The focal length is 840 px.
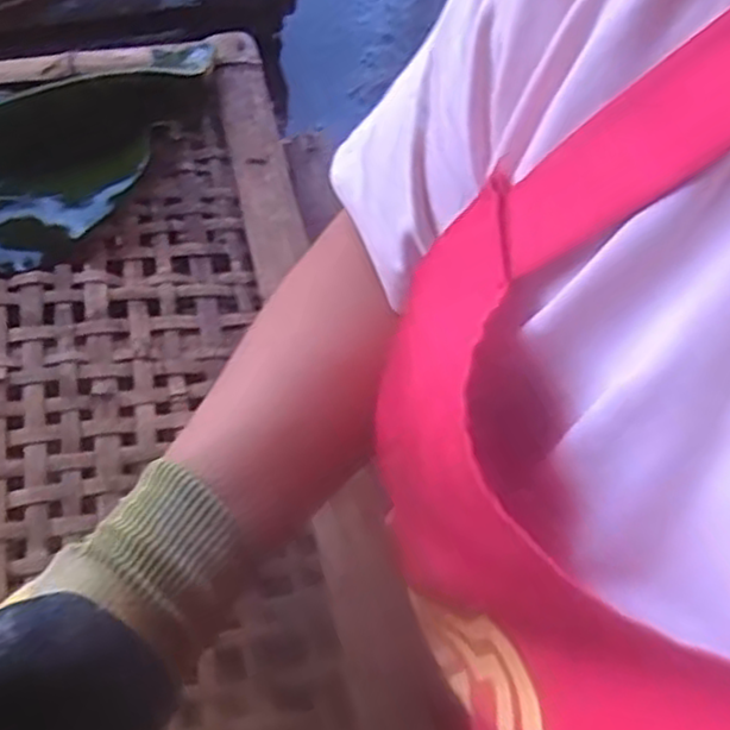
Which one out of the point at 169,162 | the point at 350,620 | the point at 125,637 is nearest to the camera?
the point at 125,637

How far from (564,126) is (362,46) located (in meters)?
1.681

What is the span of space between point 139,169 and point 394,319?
0.783 feet

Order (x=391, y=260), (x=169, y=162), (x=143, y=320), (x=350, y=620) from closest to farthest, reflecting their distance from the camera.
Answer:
(x=391, y=260) < (x=350, y=620) < (x=143, y=320) < (x=169, y=162)

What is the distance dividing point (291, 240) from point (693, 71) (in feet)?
1.182

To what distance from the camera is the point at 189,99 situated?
56.9cm

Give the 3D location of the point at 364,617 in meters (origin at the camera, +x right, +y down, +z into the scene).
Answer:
(-0.004, 0.123, 0.451)

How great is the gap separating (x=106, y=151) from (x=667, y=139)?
1.372ft

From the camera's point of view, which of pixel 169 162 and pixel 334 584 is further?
pixel 169 162

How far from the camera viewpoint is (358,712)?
0.438 metres

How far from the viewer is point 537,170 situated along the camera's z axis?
0.838ft

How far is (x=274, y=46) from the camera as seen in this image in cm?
175.1

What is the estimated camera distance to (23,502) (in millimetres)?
443

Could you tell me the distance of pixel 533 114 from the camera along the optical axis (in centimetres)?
25.6

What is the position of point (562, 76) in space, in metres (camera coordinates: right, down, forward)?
(0.055, -0.082, 0.242)

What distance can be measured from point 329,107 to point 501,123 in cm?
154.2

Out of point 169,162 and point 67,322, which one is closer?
point 67,322

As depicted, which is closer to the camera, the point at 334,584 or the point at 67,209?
the point at 334,584

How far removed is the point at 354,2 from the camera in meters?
1.866

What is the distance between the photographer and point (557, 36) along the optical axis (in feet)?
0.789

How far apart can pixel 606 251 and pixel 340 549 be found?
26.2 cm

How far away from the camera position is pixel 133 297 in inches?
20.25

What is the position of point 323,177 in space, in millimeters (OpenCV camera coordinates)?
(-30, -137, 604)
